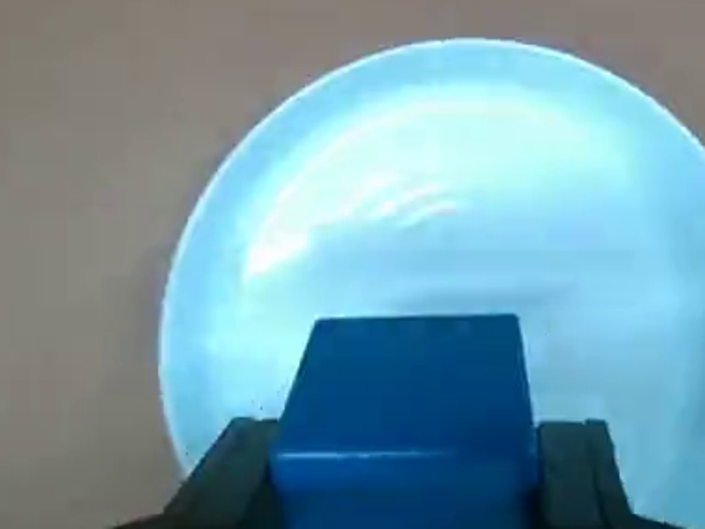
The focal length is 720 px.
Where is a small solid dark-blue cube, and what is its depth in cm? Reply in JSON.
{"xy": [404, 449], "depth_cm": 11.9}
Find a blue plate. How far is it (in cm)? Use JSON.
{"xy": [458, 174], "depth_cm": 23.3}
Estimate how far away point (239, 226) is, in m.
0.22
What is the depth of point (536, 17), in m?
0.24
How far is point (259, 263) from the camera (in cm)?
22.5
